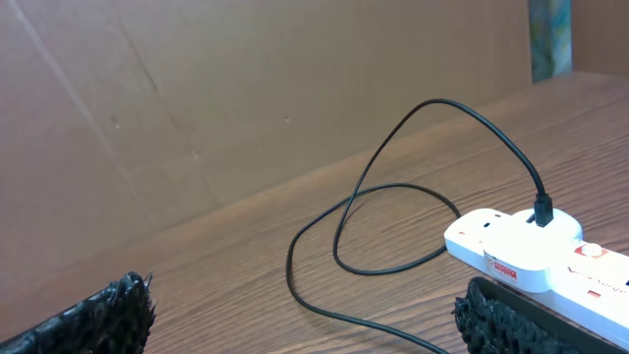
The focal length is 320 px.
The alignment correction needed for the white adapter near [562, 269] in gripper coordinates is 18.4 centimeters right and 8.8 centimeters down.
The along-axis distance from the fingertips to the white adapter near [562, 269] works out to 11.2 centimeters.
